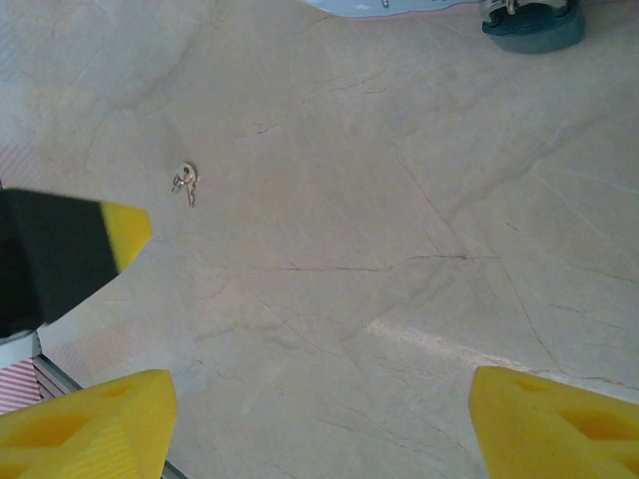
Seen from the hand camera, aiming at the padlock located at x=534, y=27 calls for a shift up.
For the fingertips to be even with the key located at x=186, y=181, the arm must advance 20 cm.
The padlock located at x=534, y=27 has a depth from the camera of 11 cm.
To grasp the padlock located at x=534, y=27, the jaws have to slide right.
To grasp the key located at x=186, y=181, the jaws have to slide left.
